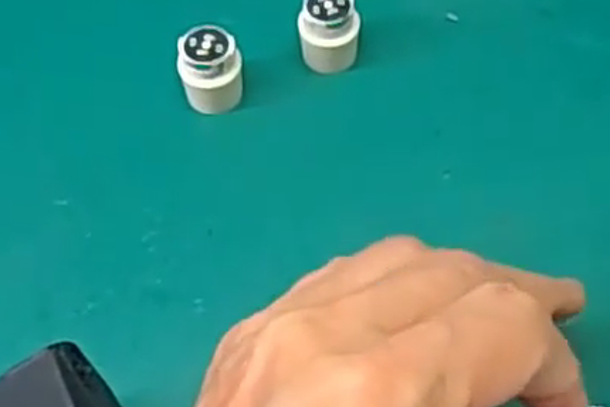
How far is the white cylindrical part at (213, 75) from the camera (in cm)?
33.4
